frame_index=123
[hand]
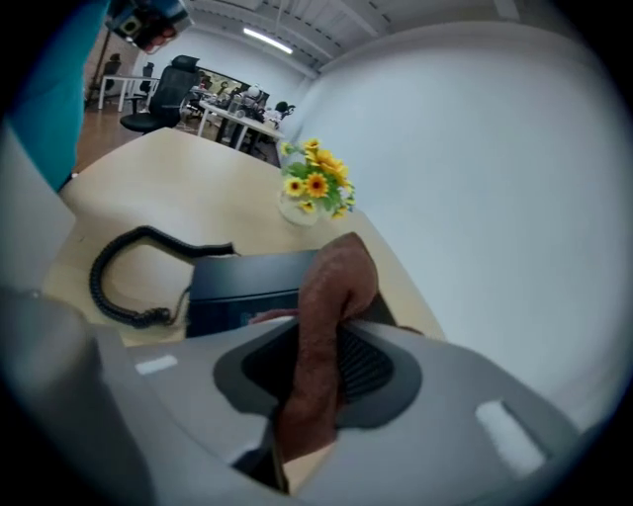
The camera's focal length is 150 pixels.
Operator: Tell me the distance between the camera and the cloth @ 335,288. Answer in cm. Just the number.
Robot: 10.4
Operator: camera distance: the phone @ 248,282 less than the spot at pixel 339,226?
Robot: Yep
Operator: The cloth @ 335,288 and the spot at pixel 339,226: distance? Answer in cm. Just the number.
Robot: 39.0
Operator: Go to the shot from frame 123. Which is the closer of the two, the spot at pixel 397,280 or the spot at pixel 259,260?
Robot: spot at pixel 259,260
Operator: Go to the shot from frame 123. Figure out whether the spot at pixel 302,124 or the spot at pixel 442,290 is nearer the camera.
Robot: spot at pixel 442,290
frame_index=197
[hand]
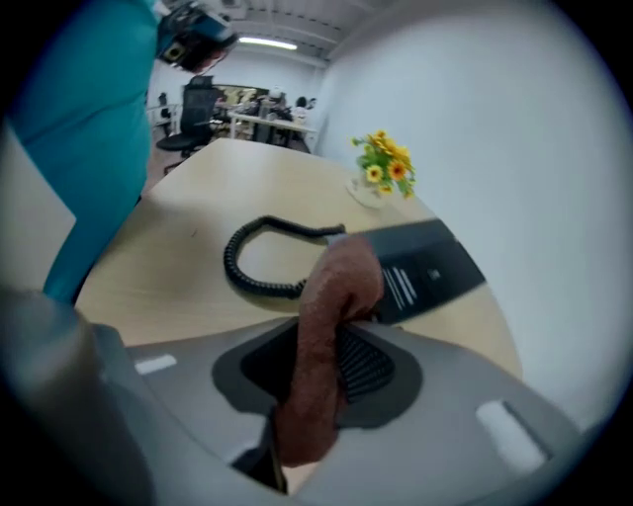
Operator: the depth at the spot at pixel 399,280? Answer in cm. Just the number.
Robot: 14.9
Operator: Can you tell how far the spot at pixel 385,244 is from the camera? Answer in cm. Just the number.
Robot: 17.7
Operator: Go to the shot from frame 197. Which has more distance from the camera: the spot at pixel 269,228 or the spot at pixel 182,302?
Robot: spot at pixel 269,228
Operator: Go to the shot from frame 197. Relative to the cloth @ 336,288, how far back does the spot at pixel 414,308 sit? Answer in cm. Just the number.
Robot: 2.8
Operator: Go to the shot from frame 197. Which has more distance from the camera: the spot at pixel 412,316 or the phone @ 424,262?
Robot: phone @ 424,262
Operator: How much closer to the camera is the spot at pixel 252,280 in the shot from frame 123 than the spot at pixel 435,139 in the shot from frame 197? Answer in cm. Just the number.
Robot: 46.4
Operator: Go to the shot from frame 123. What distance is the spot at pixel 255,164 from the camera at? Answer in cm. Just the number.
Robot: 44.7
